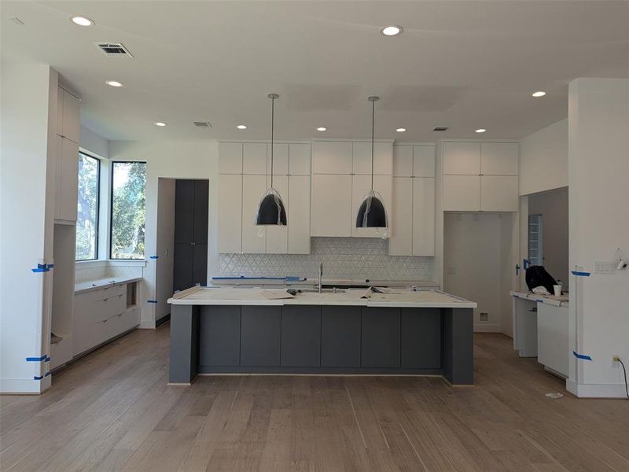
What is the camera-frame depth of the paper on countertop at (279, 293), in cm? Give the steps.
Edges: (263, 295), (294, 295)
True span across the line of sight ≈ 33.1 cm
Span in the image = 294 − 263 = 31 px
Focal length ≈ 410 px
Distance = focal length × true span / span in the image = 410 × 33.1 / 31 = 437.8 cm
